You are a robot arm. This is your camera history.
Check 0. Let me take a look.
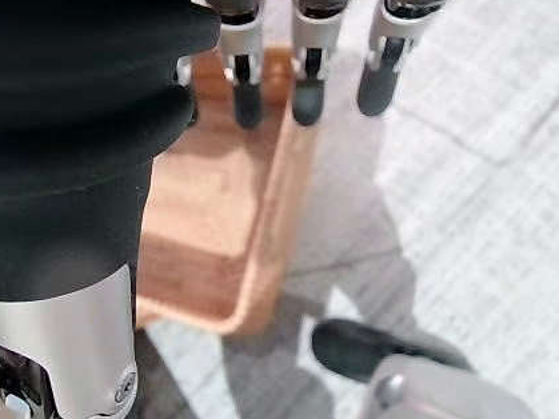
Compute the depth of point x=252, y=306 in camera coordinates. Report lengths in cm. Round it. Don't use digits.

forty-four centimetres

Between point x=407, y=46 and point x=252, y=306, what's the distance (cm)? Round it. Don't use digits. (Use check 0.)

thirty-three centimetres

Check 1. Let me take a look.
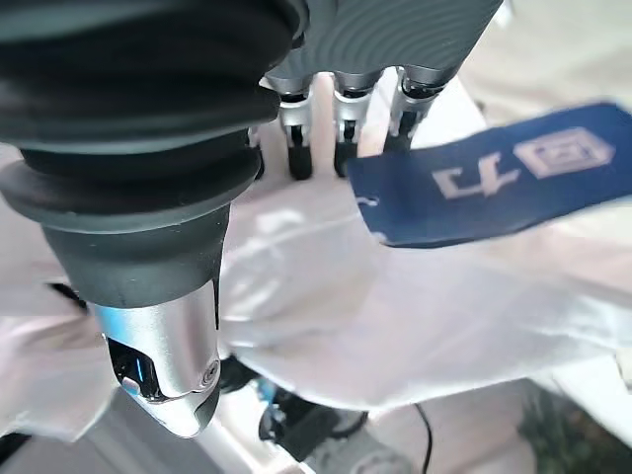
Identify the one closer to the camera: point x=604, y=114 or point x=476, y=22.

point x=476, y=22

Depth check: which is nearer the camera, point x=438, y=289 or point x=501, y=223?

point x=501, y=223

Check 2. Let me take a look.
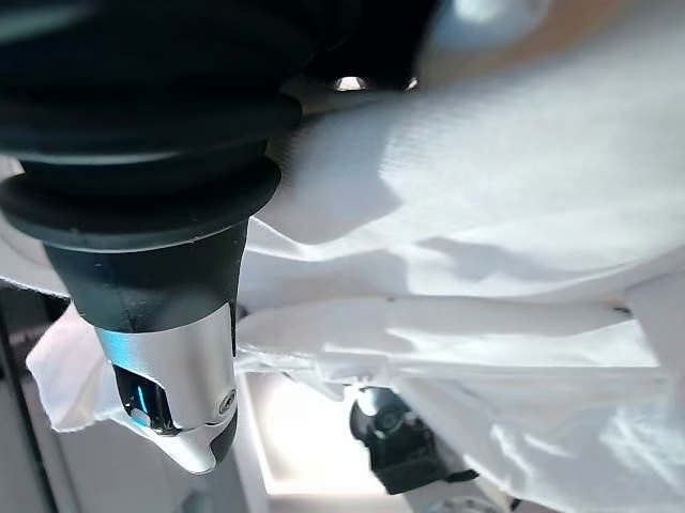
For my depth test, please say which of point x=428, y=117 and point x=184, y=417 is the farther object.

point x=184, y=417

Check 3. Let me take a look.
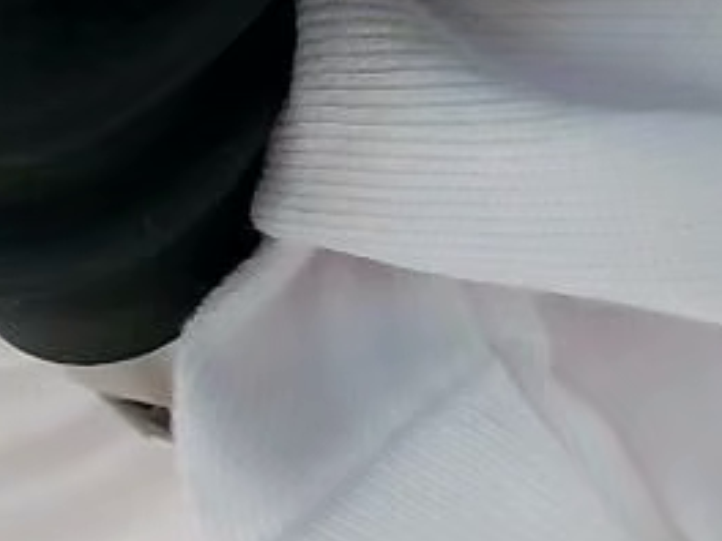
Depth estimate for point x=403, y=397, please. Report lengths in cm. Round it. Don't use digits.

eight centimetres

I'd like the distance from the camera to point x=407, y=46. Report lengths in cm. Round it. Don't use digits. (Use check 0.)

sixteen centimetres

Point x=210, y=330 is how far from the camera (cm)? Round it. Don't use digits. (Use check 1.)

nine centimetres

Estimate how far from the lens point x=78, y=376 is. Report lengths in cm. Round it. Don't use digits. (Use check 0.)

seven centimetres

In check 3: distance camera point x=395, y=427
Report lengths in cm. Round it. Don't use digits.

eight centimetres

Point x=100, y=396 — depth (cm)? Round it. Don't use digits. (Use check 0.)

eight centimetres

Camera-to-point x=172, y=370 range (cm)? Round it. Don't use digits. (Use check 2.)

nine centimetres

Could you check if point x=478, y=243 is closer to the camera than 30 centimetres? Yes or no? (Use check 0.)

no

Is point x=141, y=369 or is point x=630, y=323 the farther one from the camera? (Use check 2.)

point x=630, y=323

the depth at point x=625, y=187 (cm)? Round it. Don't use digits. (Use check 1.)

twelve centimetres

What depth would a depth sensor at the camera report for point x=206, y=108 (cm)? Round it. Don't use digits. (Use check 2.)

five centimetres

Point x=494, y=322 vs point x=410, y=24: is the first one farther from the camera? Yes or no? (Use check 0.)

yes

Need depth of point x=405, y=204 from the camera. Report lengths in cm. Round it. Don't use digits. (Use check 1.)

thirteen centimetres

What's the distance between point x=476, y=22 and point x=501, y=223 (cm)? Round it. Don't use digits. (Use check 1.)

seven centimetres

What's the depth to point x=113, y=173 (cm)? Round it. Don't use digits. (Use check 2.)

five centimetres

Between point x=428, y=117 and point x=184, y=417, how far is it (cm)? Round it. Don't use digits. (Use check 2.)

ten centimetres

